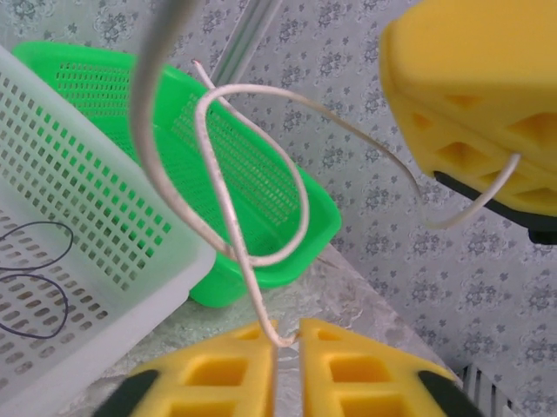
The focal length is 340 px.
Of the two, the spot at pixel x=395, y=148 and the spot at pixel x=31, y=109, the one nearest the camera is the spot at pixel x=31, y=109.
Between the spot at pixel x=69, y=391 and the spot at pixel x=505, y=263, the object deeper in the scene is the spot at pixel x=505, y=263.
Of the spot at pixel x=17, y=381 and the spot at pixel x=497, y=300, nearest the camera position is the spot at pixel x=17, y=381.
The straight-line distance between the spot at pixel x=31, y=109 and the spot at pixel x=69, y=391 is 25.7 cm.
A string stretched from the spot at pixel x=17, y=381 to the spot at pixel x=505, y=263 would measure 60.8 cm.
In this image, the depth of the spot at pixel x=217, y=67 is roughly 72.7 cm.
